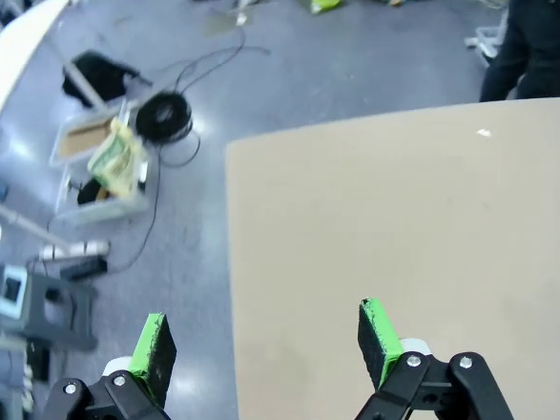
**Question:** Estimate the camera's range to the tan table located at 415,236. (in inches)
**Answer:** ~17.3 in

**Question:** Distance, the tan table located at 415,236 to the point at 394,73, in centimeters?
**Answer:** ~157.9 cm

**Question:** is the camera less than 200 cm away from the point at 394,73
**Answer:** yes

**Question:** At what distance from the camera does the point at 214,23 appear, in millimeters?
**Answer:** ~2277 mm

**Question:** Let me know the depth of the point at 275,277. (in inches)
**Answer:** ~17.8 in

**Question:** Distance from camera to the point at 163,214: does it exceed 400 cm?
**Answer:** no

